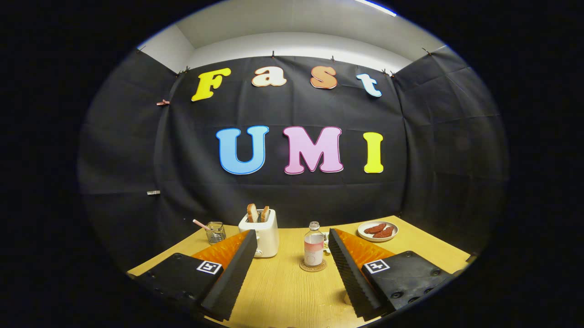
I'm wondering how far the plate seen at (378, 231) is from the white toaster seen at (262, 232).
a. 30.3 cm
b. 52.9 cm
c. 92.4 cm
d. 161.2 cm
b.
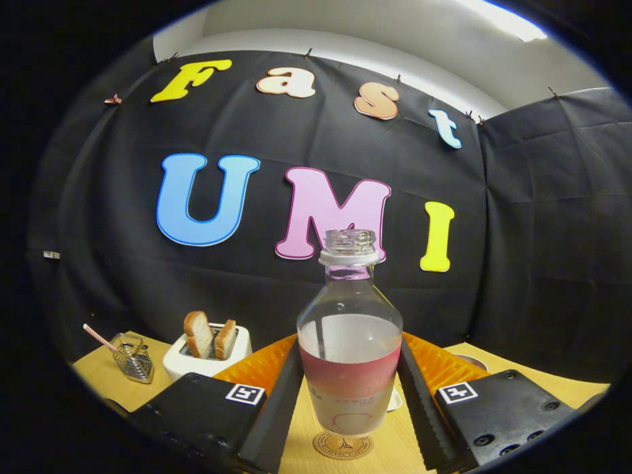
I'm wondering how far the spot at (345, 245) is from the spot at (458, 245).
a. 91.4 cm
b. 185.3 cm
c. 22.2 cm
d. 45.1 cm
a.
